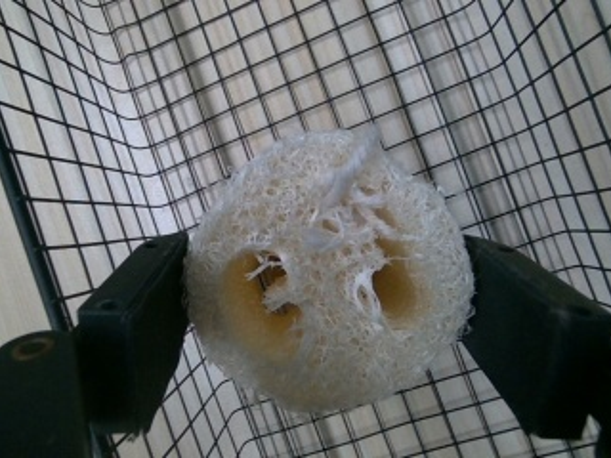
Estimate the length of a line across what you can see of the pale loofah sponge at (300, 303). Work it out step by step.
True size ≈ 5.4 cm
Edge pixels: (231, 375), (419, 181)
Size in pixels = √((419 - 231)² + (375 - 181)²) = 270 px
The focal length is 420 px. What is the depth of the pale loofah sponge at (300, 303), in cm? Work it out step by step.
Depth = focal length · true size / size in pixels = 420 · 5.4 / 270 = 8.4 cm
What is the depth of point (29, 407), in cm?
5.1
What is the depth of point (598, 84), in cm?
14.9
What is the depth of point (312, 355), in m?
0.078
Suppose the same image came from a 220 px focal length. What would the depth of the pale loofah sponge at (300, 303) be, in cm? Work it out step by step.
Depth = focal length · true size / size in pixels = 220 · 5.4 / 270 = 4.4 cm
